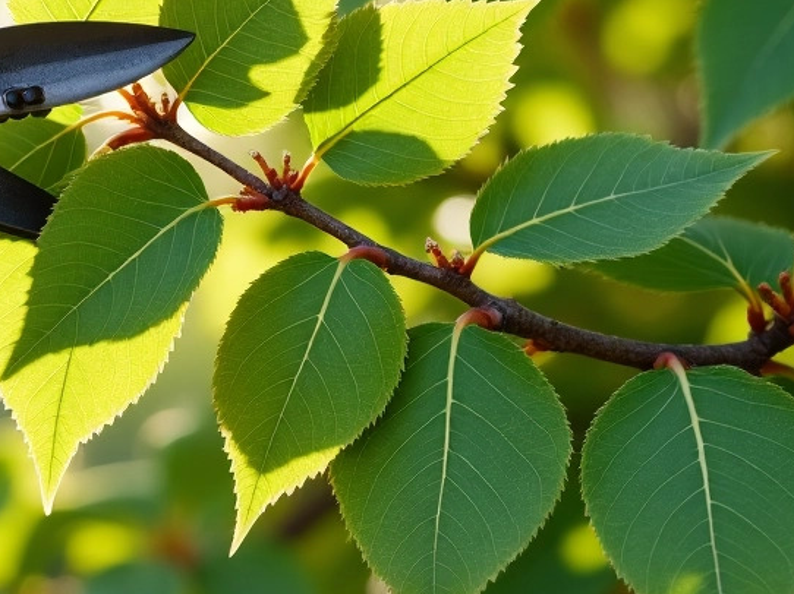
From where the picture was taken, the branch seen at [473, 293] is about 46.3 centimeters away.
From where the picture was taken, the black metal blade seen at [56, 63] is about 46.2 centimeters away.
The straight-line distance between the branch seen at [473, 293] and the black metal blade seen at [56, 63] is 11.4 centimeters.
